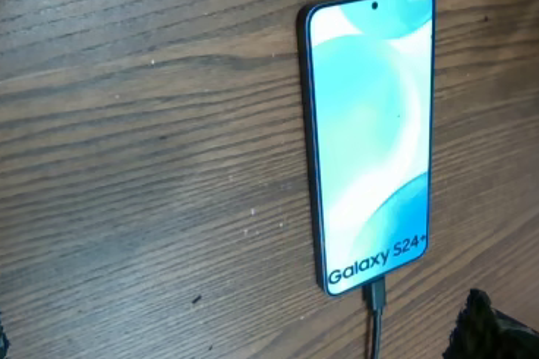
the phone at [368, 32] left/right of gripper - right
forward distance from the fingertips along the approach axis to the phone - 15 cm
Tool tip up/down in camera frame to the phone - up
